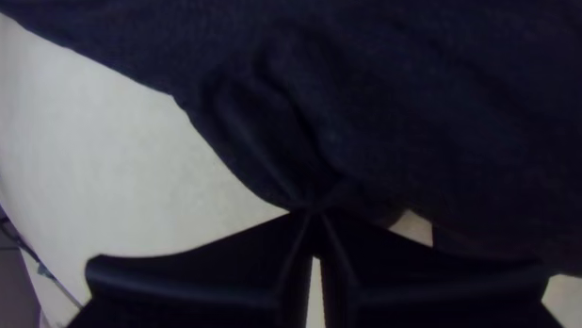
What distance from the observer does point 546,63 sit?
3.43 inches

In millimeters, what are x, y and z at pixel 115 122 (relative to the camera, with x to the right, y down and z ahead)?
(-112, -24, 183)

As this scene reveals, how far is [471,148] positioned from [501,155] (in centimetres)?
1.2

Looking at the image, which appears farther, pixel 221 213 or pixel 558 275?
pixel 221 213

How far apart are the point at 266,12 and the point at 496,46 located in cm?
9.1

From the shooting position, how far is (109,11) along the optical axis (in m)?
0.16

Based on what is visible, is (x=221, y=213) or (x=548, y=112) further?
(x=221, y=213)

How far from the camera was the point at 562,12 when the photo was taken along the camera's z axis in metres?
0.08

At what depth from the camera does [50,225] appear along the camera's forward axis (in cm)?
26.8

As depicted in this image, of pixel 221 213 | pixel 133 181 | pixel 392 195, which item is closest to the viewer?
pixel 392 195

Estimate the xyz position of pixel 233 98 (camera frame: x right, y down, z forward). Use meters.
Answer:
(-0.025, -0.027, 0.133)

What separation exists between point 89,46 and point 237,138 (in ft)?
0.42

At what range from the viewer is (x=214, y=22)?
13.0 cm

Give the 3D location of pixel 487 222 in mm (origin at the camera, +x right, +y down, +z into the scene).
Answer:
(77, 25, 110)

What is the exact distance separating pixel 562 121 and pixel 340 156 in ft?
0.30

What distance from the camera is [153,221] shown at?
18.9 cm

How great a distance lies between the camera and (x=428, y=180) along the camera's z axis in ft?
0.38

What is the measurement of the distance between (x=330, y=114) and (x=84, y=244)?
0.25m

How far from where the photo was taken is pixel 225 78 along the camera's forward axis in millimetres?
134

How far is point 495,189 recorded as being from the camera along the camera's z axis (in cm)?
10.5

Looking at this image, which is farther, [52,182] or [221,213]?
[52,182]

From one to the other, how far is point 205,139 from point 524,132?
0.13 metres

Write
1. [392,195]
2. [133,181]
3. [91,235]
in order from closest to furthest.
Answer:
[392,195]
[133,181]
[91,235]
